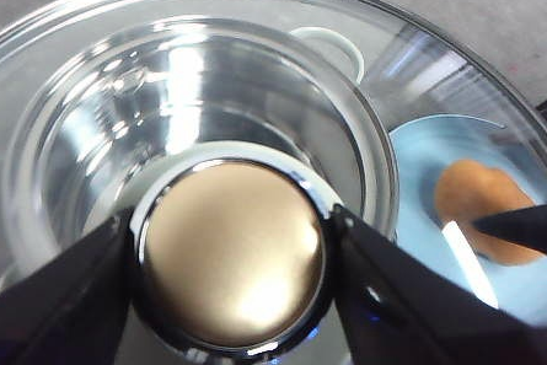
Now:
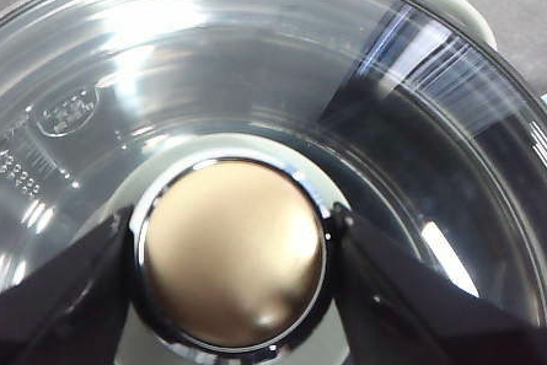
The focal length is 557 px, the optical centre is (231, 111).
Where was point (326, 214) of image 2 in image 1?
moved
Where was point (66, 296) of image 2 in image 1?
on the gripper
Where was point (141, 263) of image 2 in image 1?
moved
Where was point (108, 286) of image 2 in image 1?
on the gripper
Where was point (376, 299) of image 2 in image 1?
on the gripper
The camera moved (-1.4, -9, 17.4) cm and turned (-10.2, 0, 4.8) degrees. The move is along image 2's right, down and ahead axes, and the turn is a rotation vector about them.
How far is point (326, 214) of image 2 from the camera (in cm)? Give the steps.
Match in image 1: it moved, so can't triangulate
Depth by eye: about 11.7 cm
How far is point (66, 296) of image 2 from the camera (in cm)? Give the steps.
Match in image 1: it moves with the camera, so can't triangulate
Depth by eye: about 8.8 cm
